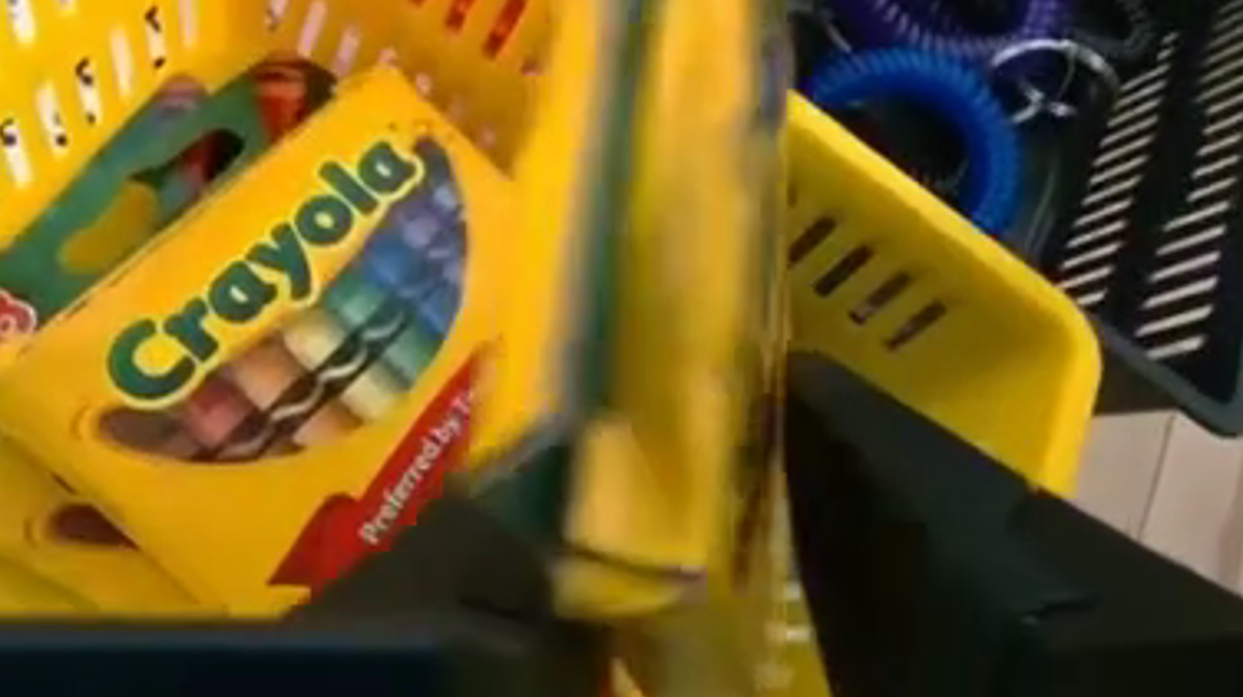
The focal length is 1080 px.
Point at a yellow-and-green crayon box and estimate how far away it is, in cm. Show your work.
Location: (246, 391)
Edge pixels: (110, 515), (508, 203)
Size in pixels = √((508 − 110)² + (515 − 203)²) = 506 px
Real size ≈ 6.9 cm
Distance = focal length × real size ÷ size in pixels = 1080 × 6.9 ÷ 506 = 14.7 cm
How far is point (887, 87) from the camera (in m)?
0.209
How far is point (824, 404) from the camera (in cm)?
9.2
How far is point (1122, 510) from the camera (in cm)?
38.6
